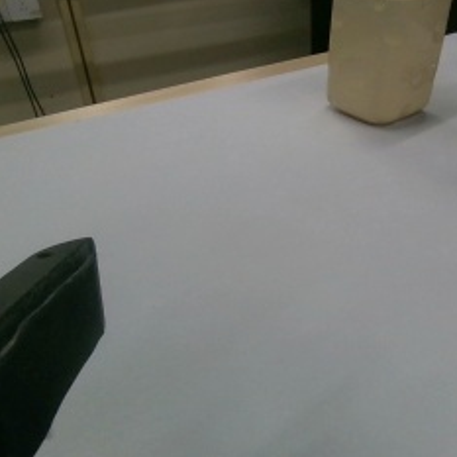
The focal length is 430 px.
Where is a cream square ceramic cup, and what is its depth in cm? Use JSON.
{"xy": [387, 22], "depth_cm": 33.2}
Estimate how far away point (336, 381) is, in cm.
18.1
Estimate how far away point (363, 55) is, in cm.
35.7
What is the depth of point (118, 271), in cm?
23.8
